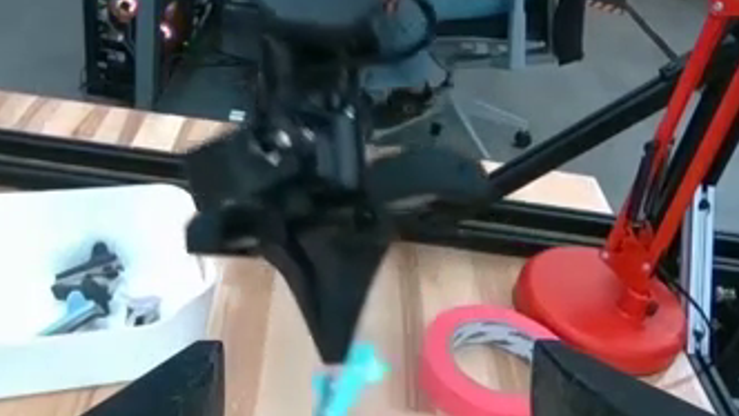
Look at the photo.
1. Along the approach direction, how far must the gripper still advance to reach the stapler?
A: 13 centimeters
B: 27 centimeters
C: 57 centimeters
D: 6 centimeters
B
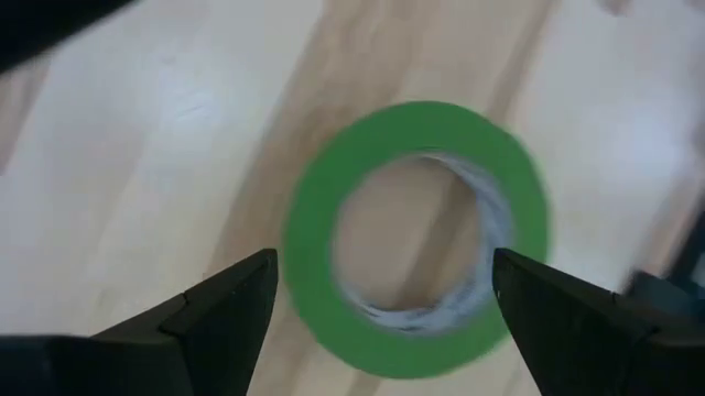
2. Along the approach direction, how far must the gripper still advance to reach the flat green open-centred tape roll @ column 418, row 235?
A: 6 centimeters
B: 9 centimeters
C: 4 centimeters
A
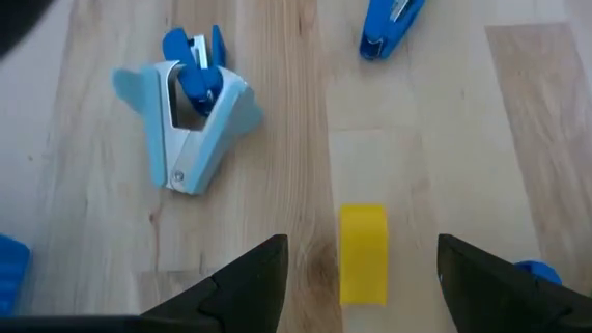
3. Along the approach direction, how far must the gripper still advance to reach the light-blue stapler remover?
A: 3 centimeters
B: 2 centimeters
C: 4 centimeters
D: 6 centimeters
D
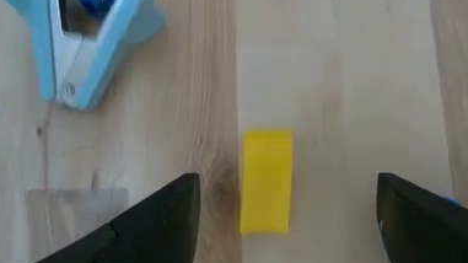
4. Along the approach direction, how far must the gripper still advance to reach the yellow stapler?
3 centimeters
